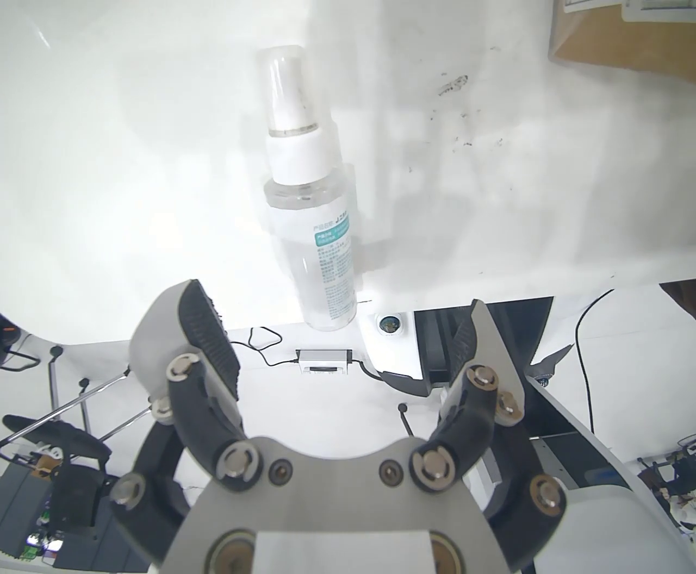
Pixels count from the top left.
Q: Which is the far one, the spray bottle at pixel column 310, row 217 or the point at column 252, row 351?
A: the point at column 252, row 351
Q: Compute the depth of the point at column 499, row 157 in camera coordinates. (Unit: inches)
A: approx. 5.1 in
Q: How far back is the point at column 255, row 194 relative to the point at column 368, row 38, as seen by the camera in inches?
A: approx. 1.9 in
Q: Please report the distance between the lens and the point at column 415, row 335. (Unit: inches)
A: approx. 25.6 in
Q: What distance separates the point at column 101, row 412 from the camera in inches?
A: approx. 74.2 in
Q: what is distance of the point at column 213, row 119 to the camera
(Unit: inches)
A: approx. 4.8 in
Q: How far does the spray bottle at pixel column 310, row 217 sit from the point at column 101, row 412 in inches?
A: approx. 107.1 in
